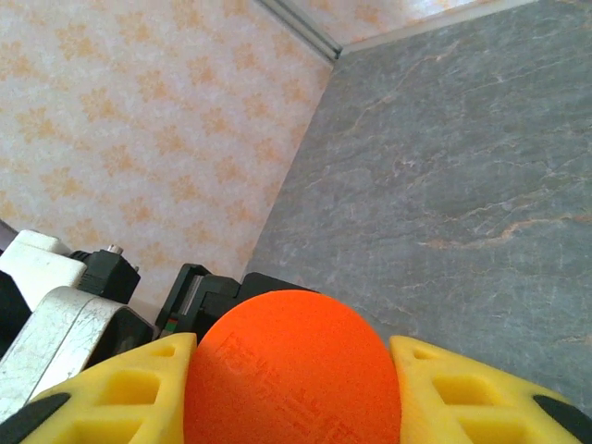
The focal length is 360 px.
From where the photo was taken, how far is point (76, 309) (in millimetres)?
114

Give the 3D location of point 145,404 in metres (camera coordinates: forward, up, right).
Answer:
(0.063, -0.033, -0.027)

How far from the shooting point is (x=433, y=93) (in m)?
0.494

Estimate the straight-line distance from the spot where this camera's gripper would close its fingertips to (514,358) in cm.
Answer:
29.5

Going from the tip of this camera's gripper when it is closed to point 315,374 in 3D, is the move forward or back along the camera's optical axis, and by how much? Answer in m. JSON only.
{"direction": "back", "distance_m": 0.018}

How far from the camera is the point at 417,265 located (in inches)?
16.37

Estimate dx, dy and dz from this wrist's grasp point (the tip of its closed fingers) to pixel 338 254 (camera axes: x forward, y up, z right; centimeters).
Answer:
(43.2, -1.7, 5.5)

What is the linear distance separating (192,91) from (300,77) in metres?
0.236

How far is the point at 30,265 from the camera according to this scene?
12.8cm

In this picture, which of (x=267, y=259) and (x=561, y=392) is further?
(x=267, y=259)

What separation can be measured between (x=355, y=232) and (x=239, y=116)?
36.9 centimetres

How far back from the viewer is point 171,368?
0.069m

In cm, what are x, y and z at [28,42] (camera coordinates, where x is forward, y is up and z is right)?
(53.6, 26.4, -40.6)

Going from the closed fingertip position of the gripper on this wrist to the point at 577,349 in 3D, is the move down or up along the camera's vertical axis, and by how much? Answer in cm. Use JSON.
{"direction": "down", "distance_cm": 6.6}

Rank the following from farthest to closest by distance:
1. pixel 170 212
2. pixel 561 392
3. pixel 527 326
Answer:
pixel 170 212
pixel 527 326
pixel 561 392

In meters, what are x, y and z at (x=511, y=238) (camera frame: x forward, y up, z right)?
(0.346, -0.019, 0.204)

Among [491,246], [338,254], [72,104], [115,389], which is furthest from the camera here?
[72,104]

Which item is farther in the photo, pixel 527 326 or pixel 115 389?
pixel 527 326

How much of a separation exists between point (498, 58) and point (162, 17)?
1.759 feet

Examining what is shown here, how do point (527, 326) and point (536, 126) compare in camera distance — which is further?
point (536, 126)

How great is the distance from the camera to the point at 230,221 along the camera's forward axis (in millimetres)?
761

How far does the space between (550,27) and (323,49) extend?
46.2cm

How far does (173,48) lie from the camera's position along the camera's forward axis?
0.639m

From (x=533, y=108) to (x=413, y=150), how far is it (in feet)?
0.474

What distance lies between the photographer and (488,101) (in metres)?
0.421

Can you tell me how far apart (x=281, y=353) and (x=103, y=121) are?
0.651 meters

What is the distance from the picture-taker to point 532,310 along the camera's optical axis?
31.1cm
